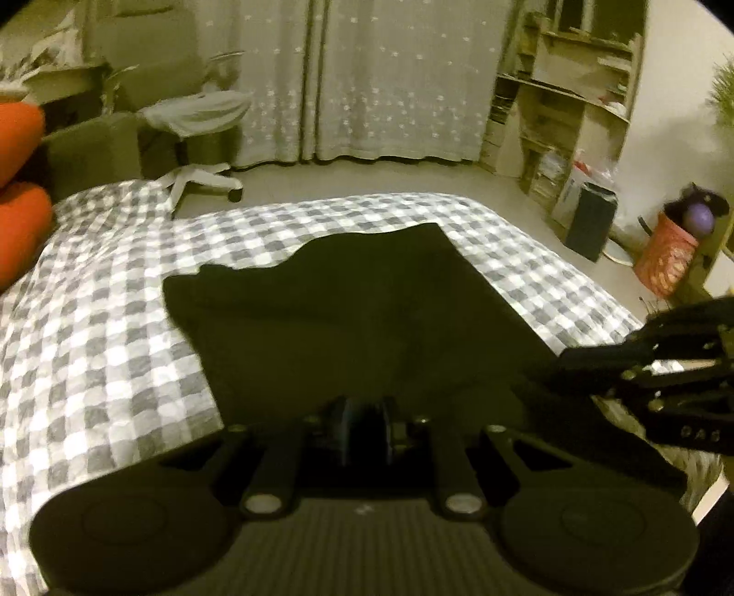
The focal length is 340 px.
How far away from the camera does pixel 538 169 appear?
169.3 centimetres

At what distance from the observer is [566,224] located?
4.900 feet

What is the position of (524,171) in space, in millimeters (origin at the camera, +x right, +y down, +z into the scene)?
(1119, -1058, 2030)

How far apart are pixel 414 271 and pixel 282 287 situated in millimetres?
106

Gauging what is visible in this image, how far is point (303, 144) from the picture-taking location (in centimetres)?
166.0

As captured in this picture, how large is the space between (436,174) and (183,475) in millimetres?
2065

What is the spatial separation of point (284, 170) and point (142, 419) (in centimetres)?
174.0

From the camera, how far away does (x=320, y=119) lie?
1.57m

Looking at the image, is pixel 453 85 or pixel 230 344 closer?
pixel 230 344

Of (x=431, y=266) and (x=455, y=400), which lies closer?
(x=455, y=400)

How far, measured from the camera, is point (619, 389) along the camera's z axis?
0.14m

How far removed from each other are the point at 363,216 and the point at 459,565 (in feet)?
1.22

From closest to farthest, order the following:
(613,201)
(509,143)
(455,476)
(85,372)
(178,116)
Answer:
(455,476), (85,372), (178,116), (613,201), (509,143)

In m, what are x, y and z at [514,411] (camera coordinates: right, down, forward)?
(0.091, 0.053, 0.188)

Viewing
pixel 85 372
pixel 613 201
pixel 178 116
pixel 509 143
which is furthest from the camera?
pixel 509 143

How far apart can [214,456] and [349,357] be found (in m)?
0.14

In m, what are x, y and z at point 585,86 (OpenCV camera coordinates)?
(1.403, -1.498, 1.427)

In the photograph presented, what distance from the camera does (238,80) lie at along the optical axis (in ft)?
4.31

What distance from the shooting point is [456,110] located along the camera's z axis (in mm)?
1783

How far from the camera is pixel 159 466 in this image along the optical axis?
63 mm

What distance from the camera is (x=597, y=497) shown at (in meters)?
0.05

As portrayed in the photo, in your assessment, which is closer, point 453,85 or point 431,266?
point 431,266

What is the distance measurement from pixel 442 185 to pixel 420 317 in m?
1.72
